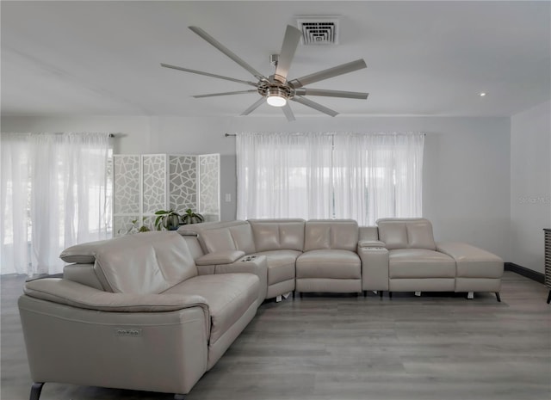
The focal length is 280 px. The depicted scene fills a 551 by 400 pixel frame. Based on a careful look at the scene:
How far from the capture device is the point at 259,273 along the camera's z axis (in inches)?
116

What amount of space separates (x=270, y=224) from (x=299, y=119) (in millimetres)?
1809

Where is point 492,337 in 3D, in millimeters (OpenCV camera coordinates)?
(1853, 1179, 2422)

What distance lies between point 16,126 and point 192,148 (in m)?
2.83

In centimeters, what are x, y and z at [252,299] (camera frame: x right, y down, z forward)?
(-20, 89, 252)

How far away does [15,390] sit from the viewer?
183 cm

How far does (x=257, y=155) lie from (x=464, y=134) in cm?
336

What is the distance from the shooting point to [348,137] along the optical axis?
4551 millimetres

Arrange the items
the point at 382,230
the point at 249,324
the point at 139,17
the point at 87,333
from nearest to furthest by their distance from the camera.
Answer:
the point at 87,333 < the point at 139,17 < the point at 249,324 < the point at 382,230

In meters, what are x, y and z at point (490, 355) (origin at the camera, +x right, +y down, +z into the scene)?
(1.63, 1.18, 2.15)

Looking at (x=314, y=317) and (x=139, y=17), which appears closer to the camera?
(x=139, y=17)

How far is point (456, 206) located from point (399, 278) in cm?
207

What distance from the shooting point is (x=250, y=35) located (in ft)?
7.42

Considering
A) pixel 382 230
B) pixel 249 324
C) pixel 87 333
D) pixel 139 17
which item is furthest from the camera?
pixel 382 230

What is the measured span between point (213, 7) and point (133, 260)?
191 centimetres

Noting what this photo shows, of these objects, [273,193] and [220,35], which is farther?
[273,193]

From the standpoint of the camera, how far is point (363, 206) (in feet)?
14.9

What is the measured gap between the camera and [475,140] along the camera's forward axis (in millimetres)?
4574

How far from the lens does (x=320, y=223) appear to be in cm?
416

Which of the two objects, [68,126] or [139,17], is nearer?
[139,17]

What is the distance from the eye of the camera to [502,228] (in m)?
4.54

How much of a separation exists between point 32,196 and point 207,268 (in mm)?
3545

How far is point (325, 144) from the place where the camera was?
180 inches
